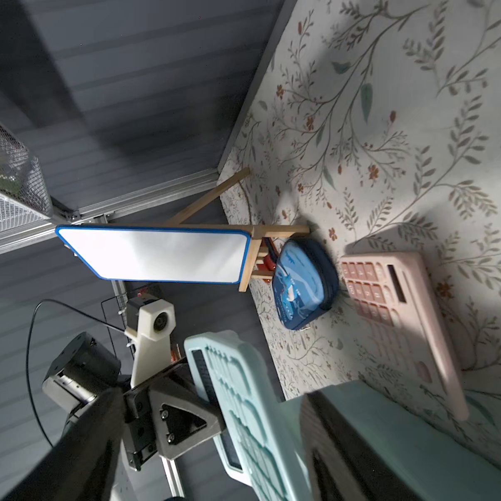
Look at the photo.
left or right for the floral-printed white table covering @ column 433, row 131 right
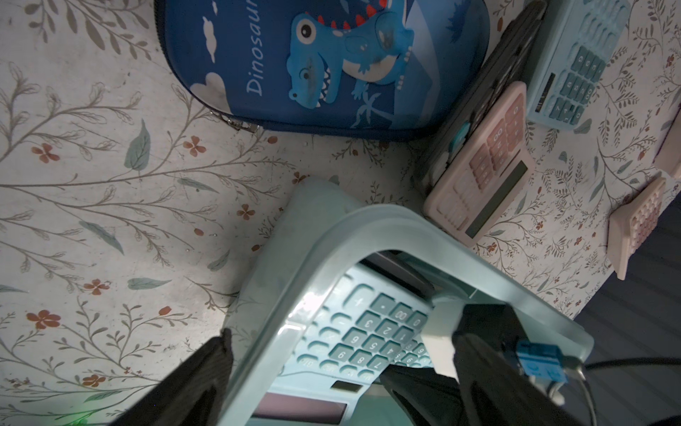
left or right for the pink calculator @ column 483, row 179 right
